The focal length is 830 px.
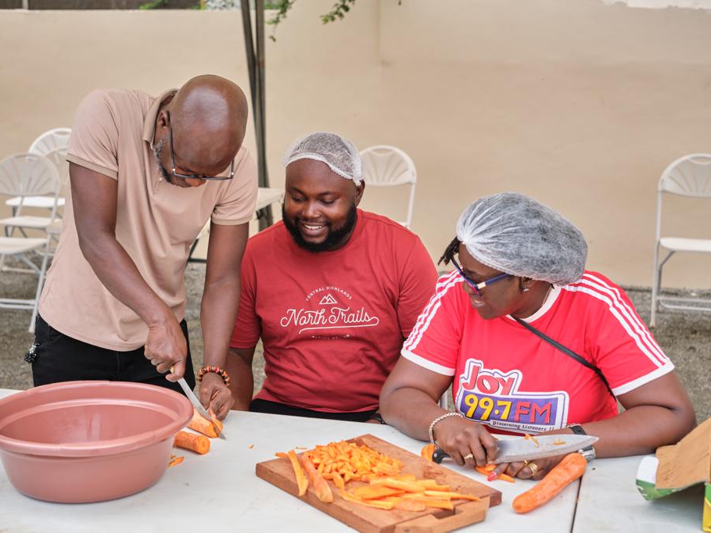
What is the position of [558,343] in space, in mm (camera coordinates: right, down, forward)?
(549, 209, 2261)

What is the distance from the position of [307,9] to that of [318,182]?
4.98 m

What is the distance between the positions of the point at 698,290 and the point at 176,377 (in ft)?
19.7

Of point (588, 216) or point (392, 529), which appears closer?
point (392, 529)

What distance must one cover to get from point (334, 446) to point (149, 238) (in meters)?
0.90

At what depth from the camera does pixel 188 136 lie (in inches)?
84.4

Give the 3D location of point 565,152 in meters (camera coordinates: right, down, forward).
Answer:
(1.77, -0.97, 7.03)

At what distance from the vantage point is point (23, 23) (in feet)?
25.8

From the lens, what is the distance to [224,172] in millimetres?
2386

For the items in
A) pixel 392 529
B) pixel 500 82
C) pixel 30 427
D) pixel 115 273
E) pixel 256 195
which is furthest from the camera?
pixel 500 82

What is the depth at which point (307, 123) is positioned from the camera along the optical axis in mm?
7476

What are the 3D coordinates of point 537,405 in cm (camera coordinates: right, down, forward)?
(49, 38, 226)

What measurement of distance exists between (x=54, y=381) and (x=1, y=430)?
0.79 metres

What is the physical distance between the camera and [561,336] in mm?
2265

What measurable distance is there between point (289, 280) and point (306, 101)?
4812mm

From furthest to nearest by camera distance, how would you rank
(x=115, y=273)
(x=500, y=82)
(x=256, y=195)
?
(x=500, y=82), (x=256, y=195), (x=115, y=273)

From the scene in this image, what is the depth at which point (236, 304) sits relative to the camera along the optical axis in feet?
8.57

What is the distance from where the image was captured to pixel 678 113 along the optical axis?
681 cm

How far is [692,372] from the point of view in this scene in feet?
16.8

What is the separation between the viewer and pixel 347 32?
7.25 metres

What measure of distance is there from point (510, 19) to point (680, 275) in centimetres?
259

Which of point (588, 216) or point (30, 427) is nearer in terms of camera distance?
point (30, 427)

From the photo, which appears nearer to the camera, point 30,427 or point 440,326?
point 30,427
